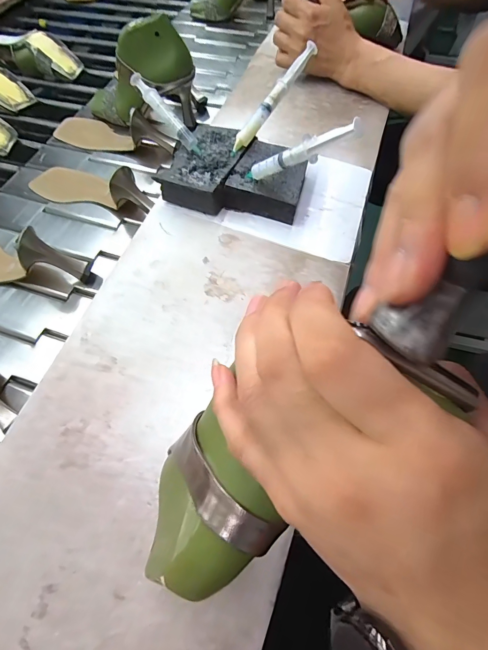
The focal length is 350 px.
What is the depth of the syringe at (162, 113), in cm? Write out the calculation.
Edges: (132, 74), (199, 155)
True span ≈ 13.0 cm
Apparent span = √((199 − 132)² + (155 − 74)²) = 105 px
Depth = focal length × true span ÷ apparent span = 350 × 13.0 ÷ 105 = 43.3 cm
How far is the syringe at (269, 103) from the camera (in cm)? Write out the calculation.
Edges: (315, 44), (233, 152)
True span ≈ 16.4 cm
Apparent span = √((315 − 233)² + (152 − 44)²) = 136 px
Depth = focal length × true span ÷ apparent span = 350 × 16.4 ÷ 136 = 42.2 cm
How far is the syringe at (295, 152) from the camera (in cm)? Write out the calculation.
Edges: (245, 179), (359, 125)
True span ≈ 12.8 cm
Apparent span = √((359 − 245)² + (179 − 125)²) = 126 px
Depth = focal length × true span ÷ apparent span = 350 × 12.8 ÷ 126 = 35.6 cm
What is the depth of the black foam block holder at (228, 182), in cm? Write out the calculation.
Edges: (154, 175), (295, 214)
True span ≈ 18.3 cm
Apparent span = √((295 − 154)² + (214 − 175)²) = 146 px
Depth = focal length × true span ÷ apparent span = 350 × 18.3 ÷ 146 = 43.9 cm
